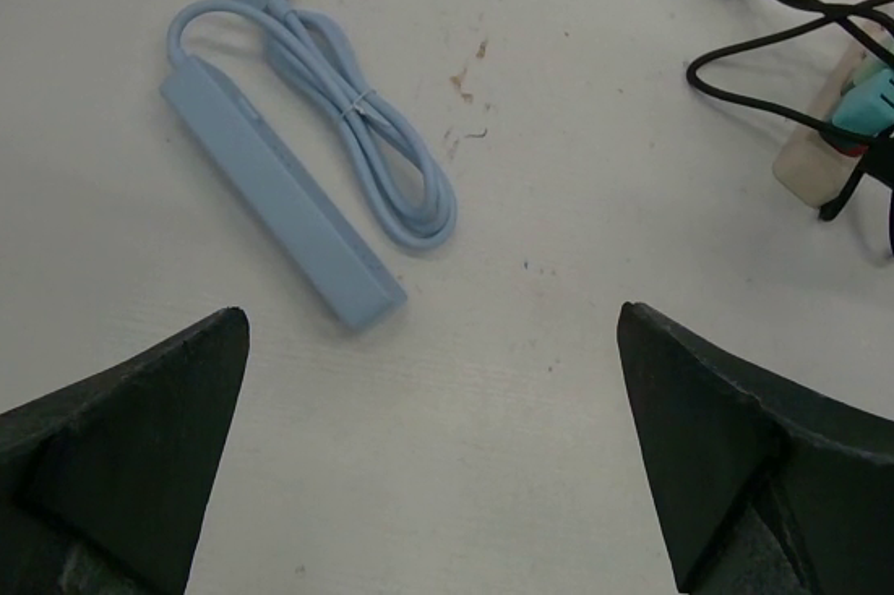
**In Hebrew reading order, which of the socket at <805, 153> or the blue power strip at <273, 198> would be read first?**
the socket

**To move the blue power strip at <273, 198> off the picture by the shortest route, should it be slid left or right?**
left

